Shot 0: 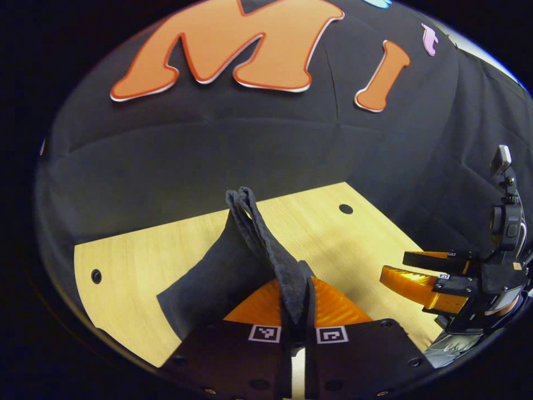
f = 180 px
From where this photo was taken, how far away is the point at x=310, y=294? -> 0.101 meters
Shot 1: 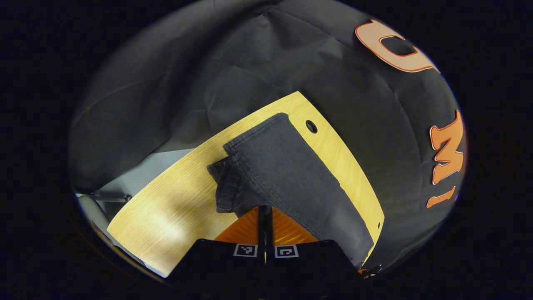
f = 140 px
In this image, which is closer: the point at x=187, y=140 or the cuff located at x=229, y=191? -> The cuff located at x=229, y=191
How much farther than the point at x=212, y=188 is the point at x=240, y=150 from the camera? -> 0.059 meters
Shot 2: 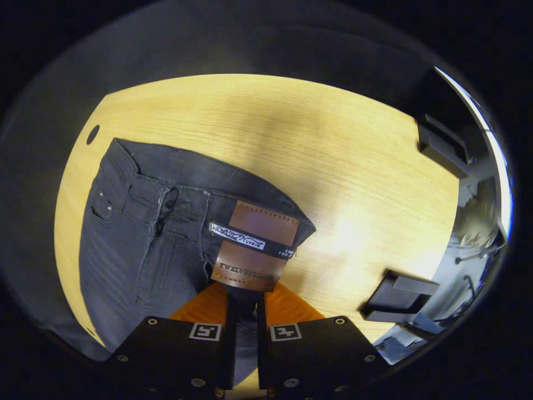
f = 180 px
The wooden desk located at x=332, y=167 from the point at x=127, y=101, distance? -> 0.396 meters
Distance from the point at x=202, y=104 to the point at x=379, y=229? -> 0.259 meters
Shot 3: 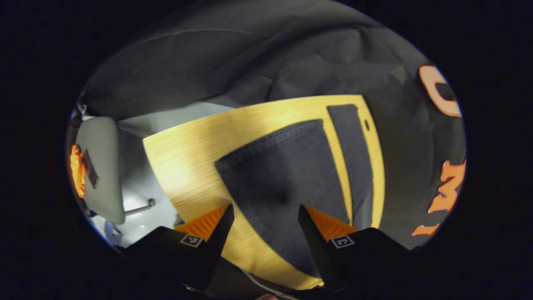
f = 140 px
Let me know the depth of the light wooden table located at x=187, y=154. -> 0.137 meters
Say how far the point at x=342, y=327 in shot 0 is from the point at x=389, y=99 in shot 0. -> 0.621 meters
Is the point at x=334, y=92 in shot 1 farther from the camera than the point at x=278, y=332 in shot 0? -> Yes
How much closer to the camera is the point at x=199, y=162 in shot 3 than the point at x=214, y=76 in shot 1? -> 0.328 meters
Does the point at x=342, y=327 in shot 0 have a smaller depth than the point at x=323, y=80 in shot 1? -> Yes
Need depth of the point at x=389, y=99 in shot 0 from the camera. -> 0.364 meters
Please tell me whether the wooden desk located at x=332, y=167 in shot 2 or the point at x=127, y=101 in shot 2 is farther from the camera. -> The point at x=127, y=101 in shot 2
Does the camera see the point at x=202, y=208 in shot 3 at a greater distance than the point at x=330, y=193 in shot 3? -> No
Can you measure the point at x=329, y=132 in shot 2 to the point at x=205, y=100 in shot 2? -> 0.162 meters
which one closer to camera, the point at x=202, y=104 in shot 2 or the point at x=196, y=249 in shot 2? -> The point at x=196, y=249 in shot 2
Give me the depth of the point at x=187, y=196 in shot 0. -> 0.400 meters
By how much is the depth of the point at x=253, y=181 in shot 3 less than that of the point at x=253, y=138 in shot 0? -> 0.181 meters
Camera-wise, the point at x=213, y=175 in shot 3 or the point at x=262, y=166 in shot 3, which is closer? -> The point at x=213, y=175 in shot 3
